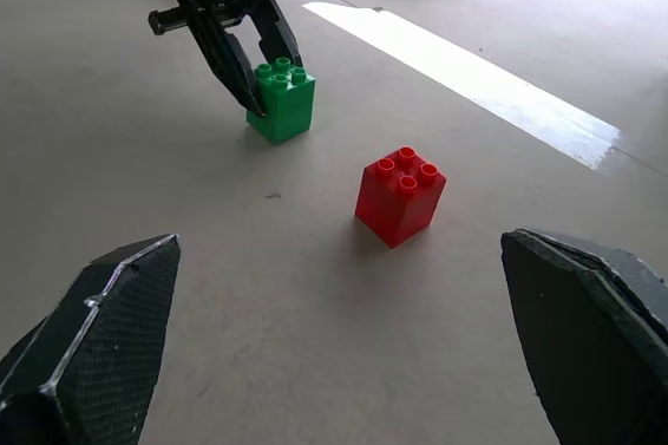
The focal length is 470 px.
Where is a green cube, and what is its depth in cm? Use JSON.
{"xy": [287, 86], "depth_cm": 28.2}
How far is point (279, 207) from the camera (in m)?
0.266
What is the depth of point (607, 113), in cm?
34.7
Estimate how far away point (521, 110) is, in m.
0.345
